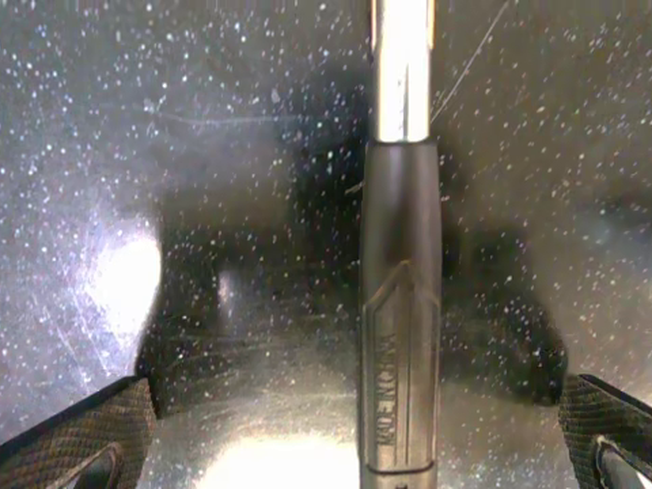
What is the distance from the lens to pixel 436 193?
0.265 feet

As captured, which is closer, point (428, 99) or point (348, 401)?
point (428, 99)

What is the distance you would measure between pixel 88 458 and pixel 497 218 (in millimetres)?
86

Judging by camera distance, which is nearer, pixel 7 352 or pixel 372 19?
pixel 372 19

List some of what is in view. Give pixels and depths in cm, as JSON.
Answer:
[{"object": "dark worktop", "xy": [122, 284], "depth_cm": 9.4}]

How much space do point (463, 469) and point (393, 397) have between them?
33 mm

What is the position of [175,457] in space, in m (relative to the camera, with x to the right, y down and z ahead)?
(-0.034, 0.049, 0.104)

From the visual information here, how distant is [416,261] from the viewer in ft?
0.263

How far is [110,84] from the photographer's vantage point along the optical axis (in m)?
0.085

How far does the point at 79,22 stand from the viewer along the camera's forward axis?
8.3 cm

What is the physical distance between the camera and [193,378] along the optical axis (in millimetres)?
99

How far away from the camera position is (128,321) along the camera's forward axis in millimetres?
96

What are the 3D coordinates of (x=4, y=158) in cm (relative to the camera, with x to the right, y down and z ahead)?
(-6.1, -1.7, 9.0)

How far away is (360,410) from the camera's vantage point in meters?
0.094

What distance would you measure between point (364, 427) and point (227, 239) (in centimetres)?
4.8

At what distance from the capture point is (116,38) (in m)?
0.083

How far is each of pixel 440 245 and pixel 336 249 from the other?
0.069 ft
